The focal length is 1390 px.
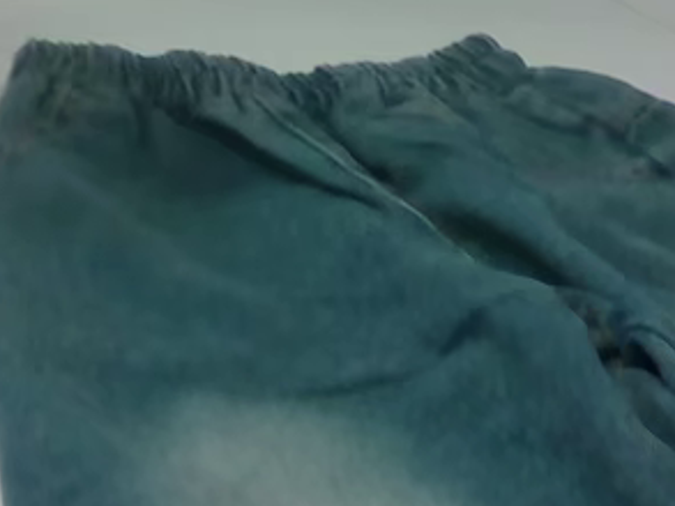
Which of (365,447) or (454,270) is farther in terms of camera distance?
(454,270)

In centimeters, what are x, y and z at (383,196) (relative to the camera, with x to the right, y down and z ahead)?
(1.8, -2.2, 53.5)

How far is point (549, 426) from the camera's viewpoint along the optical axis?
0.40 meters

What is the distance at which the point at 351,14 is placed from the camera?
809mm

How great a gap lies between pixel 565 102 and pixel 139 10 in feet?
0.87

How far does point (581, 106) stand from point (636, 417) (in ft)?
0.84

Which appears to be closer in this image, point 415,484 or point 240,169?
point 415,484

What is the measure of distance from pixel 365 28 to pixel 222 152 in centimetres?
24.6

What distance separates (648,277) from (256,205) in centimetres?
14.8

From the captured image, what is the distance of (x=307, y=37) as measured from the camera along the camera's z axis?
0.76 m

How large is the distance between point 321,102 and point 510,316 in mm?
190

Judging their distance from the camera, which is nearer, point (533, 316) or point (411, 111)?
point (533, 316)

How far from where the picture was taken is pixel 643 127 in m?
0.60

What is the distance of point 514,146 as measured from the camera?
59.2cm

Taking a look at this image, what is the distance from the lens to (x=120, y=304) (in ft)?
1.49

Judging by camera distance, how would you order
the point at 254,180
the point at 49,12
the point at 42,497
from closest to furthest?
the point at 42,497 < the point at 254,180 < the point at 49,12

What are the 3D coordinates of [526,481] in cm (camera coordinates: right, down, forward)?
(5.1, 6.2, 38.2)

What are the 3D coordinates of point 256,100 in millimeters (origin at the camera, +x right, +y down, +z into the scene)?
(-34, -65, 584)

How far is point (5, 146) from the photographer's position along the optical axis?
54.3cm

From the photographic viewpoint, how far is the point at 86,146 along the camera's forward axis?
0.55 m

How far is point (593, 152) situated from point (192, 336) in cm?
22.6

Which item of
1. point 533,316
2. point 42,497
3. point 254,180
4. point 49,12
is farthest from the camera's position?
point 49,12

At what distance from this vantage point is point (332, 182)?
54.2 cm
